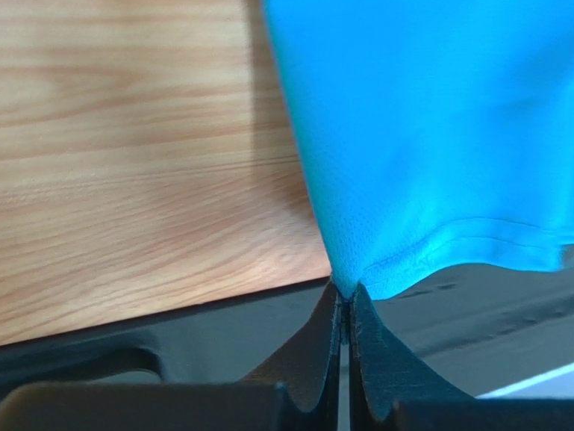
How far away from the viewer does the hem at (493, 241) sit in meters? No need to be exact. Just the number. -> 0.18
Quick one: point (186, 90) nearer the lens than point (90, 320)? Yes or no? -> Yes
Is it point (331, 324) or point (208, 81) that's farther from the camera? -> point (208, 81)
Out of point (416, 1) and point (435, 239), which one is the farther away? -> point (435, 239)
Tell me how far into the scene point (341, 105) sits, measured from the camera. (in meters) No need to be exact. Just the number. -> 0.14
